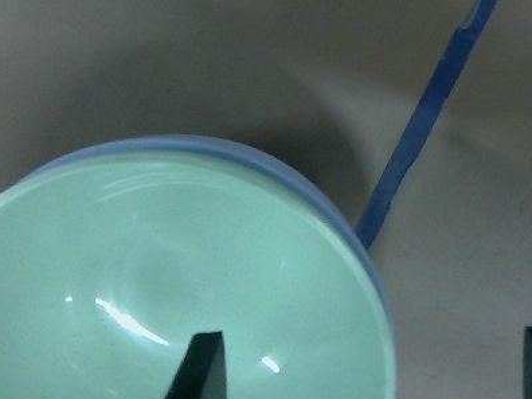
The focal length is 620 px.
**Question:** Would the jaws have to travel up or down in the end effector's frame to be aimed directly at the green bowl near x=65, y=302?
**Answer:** down

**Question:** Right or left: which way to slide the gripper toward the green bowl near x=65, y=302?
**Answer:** left

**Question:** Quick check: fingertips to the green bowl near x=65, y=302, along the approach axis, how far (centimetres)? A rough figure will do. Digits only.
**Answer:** 9

